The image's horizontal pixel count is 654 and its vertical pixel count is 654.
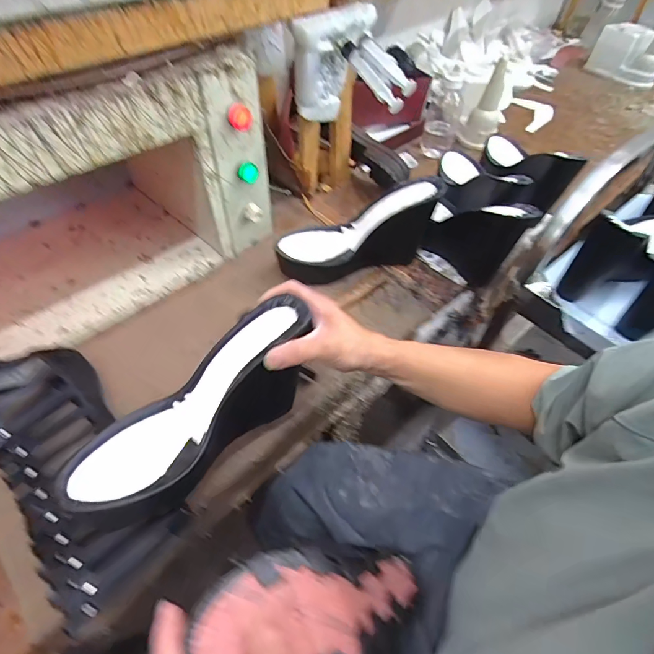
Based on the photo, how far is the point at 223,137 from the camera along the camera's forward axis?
51.5 centimetres

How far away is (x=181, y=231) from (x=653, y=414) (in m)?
0.667

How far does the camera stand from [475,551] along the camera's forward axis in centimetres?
38.5

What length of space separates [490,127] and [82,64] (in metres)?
0.786

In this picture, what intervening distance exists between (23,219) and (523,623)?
2.887ft

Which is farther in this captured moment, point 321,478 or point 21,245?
point 21,245

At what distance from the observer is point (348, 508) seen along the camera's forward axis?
492mm

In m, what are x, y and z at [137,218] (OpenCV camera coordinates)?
(-0.345, -0.198, 0.702)

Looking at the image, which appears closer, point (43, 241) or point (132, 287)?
point (132, 287)

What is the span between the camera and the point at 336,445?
0.540 m

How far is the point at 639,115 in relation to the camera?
0.985m

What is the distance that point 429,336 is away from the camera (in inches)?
23.80

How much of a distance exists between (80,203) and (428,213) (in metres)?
0.646

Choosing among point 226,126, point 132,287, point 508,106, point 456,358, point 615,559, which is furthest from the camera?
point 508,106

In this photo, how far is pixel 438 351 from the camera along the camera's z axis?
0.426m

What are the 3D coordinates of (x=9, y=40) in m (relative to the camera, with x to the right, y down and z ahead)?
(-0.282, -0.255, 0.341)

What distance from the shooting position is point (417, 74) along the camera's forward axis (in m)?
0.918

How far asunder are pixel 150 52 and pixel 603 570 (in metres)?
0.604

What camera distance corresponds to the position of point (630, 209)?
683 mm

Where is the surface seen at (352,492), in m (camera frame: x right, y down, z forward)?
(0.033, 0.215, 0.501)

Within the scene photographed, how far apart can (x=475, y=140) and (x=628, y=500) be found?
82.8 centimetres

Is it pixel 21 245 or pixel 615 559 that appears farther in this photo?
pixel 21 245

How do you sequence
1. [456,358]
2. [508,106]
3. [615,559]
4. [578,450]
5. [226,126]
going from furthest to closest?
[508,106] > [226,126] > [456,358] > [578,450] > [615,559]
